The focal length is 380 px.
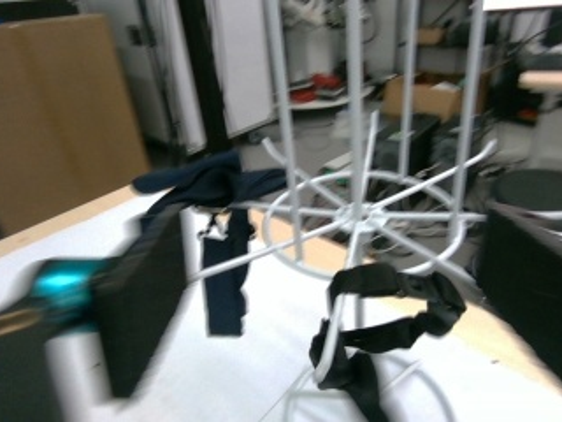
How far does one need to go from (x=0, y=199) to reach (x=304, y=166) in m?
1.512

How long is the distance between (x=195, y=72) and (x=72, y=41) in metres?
0.762

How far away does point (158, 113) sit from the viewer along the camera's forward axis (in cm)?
230.3

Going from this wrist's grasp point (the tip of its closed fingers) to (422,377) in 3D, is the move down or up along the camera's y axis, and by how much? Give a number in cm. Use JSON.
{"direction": "down", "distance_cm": 14.2}

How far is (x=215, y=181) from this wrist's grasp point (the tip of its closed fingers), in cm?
7.3

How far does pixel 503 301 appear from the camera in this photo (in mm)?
82

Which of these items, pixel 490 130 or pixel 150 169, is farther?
pixel 490 130

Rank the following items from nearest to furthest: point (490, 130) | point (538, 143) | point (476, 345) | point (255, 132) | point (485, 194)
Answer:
point (476, 345)
point (538, 143)
point (485, 194)
point (490, 130)
point (255, 132)

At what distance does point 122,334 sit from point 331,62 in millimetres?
3382

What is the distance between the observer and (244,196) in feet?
0.687

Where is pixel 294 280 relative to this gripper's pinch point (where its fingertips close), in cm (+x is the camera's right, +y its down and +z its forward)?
(0.4, 7.8, 35.0)

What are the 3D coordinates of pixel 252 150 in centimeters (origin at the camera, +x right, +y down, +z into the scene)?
(-19.1, -40.3, 254.6)

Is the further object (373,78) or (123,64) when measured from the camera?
(373,78)

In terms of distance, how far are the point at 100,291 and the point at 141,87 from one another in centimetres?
248.5

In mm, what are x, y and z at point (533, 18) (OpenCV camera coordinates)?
(1649, -1260, 2426)

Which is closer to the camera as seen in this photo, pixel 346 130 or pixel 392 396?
pixel 392 396

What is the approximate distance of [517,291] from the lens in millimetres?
77

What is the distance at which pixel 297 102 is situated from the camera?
9.586ft

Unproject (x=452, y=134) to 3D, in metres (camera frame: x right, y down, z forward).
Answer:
(0.733, -0.328, 1.609)

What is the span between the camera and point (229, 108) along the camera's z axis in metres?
2.418

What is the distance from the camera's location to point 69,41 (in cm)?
171.1

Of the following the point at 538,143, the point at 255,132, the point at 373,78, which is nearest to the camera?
the point at 538,143

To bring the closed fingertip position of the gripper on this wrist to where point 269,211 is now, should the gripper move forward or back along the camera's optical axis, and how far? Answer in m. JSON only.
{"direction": "forward", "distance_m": 0.102}

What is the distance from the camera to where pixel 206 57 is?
1342mm

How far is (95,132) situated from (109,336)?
2.089m

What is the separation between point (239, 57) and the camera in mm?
2353

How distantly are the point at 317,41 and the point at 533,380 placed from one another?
9.854ft
